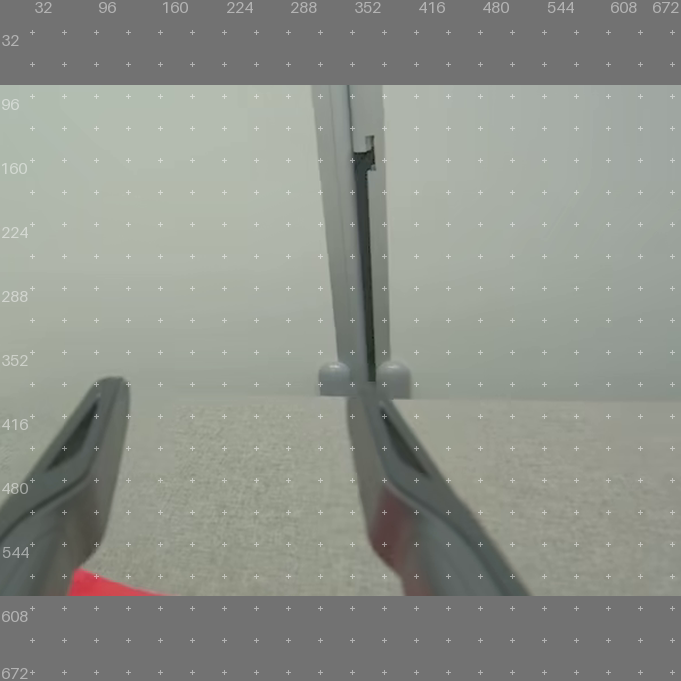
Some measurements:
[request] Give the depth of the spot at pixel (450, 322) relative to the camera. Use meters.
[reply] About 0.659 metres.
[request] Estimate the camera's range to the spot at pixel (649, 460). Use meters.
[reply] Looks like 0.325 metres.
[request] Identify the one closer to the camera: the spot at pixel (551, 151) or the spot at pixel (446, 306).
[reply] Closer: the spot at pixel (551, 151)
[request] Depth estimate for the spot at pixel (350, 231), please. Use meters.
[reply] It's 0.632 metres away.
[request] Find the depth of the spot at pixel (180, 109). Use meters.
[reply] Its depth is about 0.588 metres.
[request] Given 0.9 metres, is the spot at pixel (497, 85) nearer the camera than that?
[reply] yes
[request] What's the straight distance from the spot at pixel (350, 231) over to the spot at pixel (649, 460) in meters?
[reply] I get 0.391 metres.
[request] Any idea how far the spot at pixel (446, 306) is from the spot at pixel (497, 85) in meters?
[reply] I get 0.223 metres.
